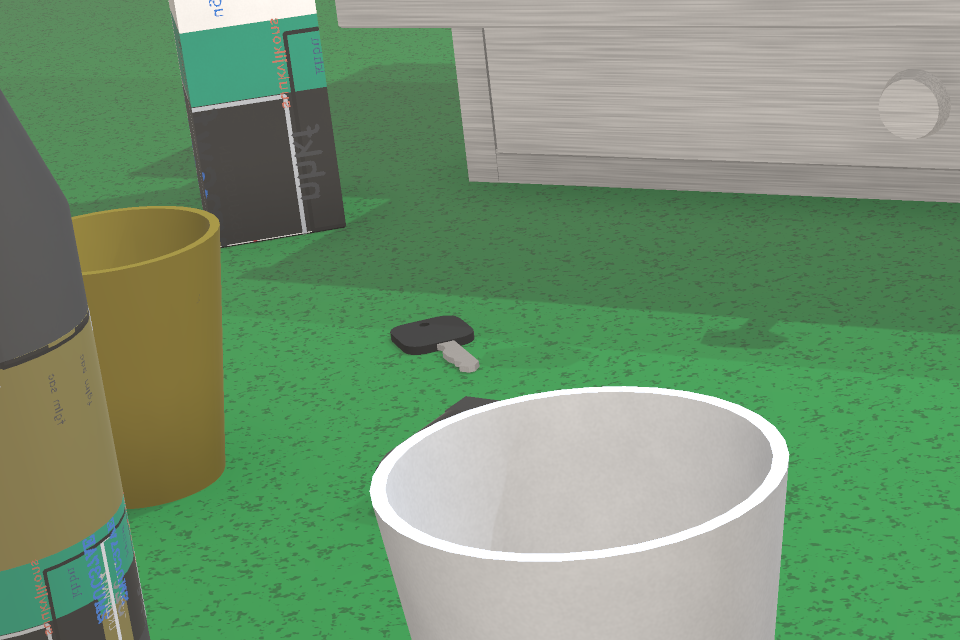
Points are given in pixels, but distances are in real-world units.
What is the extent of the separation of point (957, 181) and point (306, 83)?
0.276 metres

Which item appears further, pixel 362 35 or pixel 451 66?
pixel 362 35

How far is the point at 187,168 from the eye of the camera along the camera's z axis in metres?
1.004

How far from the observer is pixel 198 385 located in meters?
0.602

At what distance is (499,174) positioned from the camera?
2.993 ft

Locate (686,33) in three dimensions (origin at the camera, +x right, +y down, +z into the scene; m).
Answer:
(0.087, -0.120, 0.828)

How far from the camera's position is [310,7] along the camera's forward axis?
83.8cm

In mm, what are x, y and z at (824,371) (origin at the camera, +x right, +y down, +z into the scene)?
(114, 17, 651)

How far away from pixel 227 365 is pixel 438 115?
1.189 ft

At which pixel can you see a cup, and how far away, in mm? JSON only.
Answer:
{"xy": [158, 344], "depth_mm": 586}

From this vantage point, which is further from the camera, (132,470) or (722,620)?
(132,470)

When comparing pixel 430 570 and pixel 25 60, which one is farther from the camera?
pixel 25 60

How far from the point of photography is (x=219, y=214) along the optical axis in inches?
33.74

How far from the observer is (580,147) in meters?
0.872

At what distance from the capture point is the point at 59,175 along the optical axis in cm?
102.0

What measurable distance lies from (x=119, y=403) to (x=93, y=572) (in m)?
0.173

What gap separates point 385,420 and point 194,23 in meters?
0.253

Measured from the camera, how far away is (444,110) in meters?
1.062
